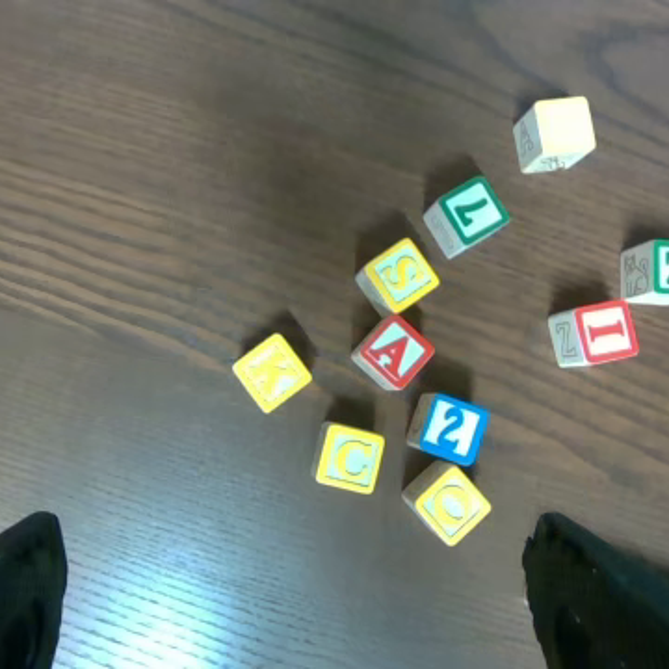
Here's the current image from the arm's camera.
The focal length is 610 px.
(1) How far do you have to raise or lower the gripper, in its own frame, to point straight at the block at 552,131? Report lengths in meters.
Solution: 0.028 m up
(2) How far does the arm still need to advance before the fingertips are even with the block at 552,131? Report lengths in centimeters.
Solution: about 27.0 cm
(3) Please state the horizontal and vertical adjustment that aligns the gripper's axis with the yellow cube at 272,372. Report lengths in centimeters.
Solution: 0.9 cm left, then 7.9 cm down
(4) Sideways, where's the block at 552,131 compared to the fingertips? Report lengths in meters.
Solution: 0.142 m right
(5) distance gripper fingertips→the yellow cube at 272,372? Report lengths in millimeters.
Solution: about 211 mm
